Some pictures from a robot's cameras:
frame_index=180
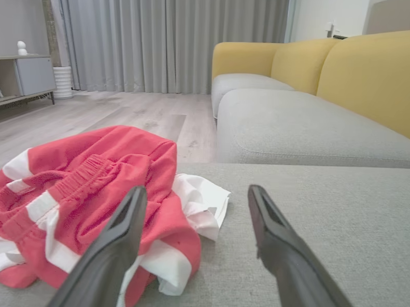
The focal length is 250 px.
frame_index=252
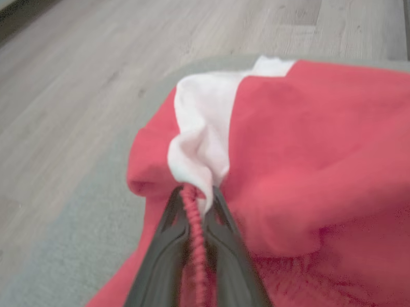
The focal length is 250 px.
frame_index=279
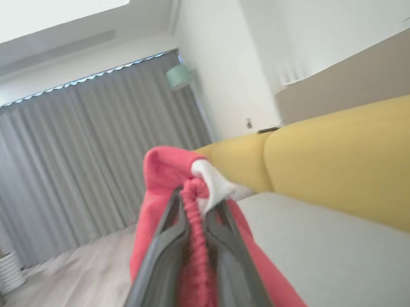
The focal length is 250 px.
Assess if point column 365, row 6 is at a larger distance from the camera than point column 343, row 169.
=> yes
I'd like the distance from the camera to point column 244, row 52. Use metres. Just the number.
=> 1.972
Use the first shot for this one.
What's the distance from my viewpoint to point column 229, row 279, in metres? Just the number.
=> 0.207
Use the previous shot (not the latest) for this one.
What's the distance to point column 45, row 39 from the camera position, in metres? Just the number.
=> 1.266
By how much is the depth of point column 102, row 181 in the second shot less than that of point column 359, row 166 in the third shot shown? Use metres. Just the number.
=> 0.673
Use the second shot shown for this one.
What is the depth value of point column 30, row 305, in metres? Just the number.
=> 0.141
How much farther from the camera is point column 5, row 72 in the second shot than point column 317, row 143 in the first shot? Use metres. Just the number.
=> 0.463
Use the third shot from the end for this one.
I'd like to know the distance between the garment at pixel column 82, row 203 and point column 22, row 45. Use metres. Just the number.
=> 3.031
